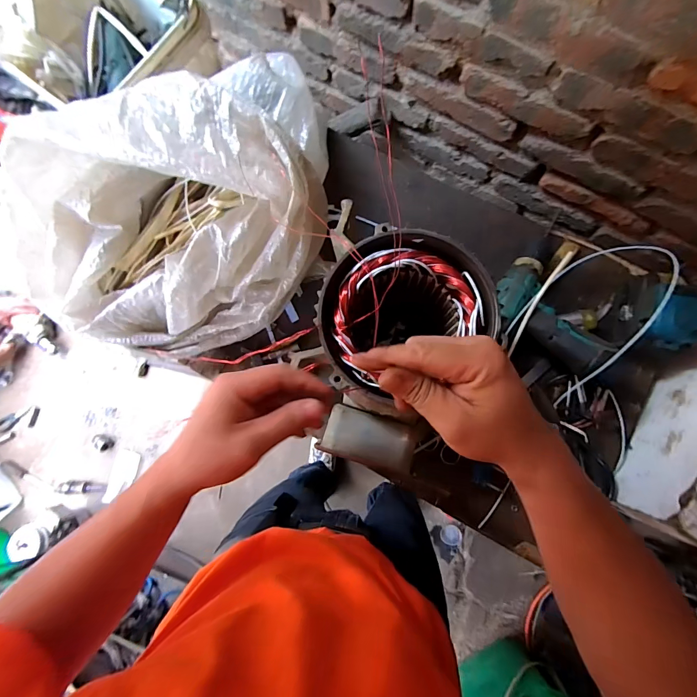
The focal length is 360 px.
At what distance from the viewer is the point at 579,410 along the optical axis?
523 millimetres

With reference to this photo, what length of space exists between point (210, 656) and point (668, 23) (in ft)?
2.584

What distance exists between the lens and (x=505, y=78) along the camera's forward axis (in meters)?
0.593

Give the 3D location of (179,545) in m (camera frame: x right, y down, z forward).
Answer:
(-0.695, 0.810, 1.497)

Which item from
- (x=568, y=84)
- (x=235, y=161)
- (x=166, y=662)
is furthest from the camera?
(x=568, y=84)

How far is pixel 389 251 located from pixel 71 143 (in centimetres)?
33.6

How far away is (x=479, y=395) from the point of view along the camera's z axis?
22.1 cm

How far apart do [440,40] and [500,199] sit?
0.346 m

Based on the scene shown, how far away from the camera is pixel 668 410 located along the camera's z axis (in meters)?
0.510

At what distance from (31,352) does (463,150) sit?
1.771 m

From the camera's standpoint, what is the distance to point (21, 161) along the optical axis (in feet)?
1.314

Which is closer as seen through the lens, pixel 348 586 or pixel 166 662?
pixel 166 662

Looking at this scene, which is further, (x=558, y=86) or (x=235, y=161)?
(x=558, y=86)

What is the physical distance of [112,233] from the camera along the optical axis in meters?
0.491

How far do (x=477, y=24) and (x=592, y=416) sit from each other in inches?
23.71

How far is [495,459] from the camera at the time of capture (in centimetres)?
24.0

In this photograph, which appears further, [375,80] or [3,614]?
[375,80]

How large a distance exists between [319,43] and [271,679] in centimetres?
96.8

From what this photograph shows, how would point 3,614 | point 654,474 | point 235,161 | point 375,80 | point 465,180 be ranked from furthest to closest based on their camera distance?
point 465,180 → point 375,80 → point 654,474 → point 235,161 → point 3,614

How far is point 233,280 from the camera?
0.451m

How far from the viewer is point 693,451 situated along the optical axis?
1.453 feet

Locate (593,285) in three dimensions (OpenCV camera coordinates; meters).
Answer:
(0.385, -0.098, 0.566)

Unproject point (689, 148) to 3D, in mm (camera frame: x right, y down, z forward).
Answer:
(517, -303, 547)
